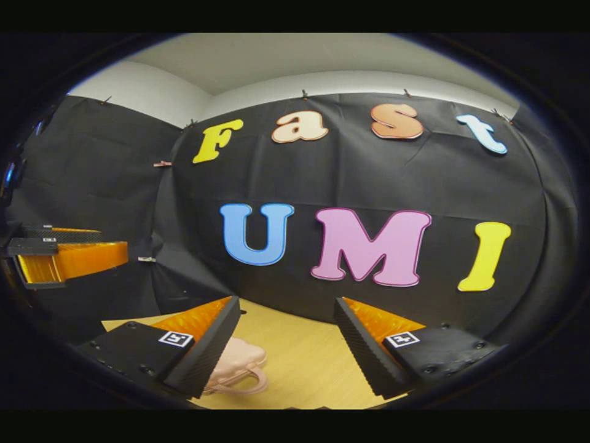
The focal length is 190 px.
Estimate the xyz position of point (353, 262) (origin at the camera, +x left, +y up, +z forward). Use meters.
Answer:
(-0.190, -0.145, 0.563)

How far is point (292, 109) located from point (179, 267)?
3.179ft

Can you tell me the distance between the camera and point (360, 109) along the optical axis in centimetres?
55.2

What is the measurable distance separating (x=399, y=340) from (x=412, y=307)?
626 millimetres

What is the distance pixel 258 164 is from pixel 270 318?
812mm

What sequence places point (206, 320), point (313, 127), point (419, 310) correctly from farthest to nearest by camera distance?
point (313, 127), point (419, 310), point (206, 320)

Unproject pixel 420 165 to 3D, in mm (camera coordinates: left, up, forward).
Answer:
(-412, 220, 468)

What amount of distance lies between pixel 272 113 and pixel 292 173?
1.319 ft

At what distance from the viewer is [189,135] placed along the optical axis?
0.686m

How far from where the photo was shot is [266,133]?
28.40 inches

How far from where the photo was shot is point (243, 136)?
720mm

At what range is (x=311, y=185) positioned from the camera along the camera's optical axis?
633 millimetres

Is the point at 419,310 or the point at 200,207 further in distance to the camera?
the point at 200,207

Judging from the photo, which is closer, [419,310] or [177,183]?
[419,310]

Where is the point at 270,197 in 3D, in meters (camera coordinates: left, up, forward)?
(0.090, 0.102, 0.697)

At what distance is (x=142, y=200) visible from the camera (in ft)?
2.119

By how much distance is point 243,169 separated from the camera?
0.724 meters

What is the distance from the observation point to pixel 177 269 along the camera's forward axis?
70.2 centimetres

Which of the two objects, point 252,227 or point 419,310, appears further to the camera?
point 252,227

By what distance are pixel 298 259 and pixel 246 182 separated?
0.400m

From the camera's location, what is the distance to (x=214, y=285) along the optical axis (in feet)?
2.439

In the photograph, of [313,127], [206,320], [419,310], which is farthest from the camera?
[313,127]

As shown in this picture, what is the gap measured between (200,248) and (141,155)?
66.7 centimetres
